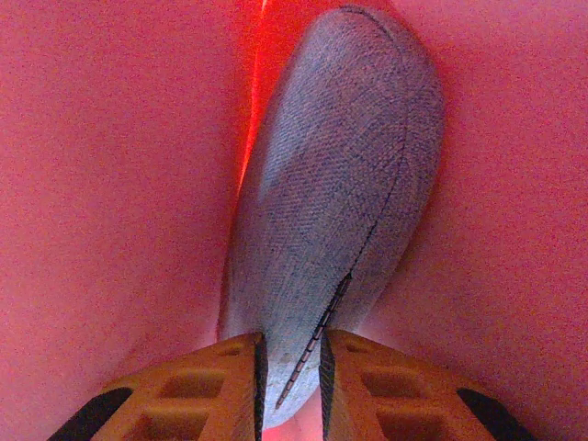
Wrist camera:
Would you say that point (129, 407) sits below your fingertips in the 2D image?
Yes.
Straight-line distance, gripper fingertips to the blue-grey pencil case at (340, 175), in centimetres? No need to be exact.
About 5 centimetres.
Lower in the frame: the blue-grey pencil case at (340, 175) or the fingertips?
The fingertips.
